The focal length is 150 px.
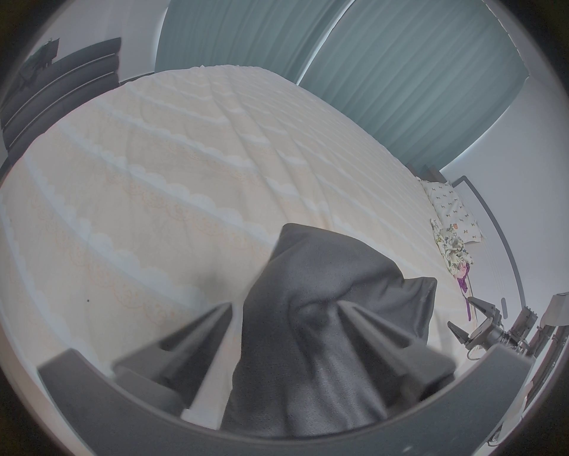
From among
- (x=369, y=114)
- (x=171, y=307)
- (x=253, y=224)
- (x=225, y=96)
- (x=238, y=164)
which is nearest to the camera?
(x=171, y=307)

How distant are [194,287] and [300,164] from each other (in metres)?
0.222

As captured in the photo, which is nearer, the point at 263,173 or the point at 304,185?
the point at 263,173

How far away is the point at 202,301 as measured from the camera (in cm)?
9.5

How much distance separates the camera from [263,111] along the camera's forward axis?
0.966 feet

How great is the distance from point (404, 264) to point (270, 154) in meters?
0.321

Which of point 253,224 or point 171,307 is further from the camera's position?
point 253,224

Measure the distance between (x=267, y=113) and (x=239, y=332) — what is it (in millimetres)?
391

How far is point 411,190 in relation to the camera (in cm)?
69.4

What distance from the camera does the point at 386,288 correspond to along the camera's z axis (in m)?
0.180

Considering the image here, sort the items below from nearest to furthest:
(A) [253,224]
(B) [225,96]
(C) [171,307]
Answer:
(C) [171,307] → (A) [253,224] → (B) [225,96]

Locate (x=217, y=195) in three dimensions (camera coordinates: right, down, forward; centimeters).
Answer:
(-6.6, -3.2, 14.3)

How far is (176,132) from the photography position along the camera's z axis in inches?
6.20

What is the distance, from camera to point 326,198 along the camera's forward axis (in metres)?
0.222

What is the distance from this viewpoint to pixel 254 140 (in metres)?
0.214

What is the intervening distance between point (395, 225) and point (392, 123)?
4.783ft

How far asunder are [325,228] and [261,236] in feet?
0.279

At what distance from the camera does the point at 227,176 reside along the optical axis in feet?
0.525

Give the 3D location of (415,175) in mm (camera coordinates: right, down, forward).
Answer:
(1465, -590, 1332)

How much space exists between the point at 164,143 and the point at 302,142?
0.245 m

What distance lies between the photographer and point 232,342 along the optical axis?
0.297 feet

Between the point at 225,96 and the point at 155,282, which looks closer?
the point at 155,282

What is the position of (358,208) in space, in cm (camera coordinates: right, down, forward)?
(13.4, -3.5, 26.0)
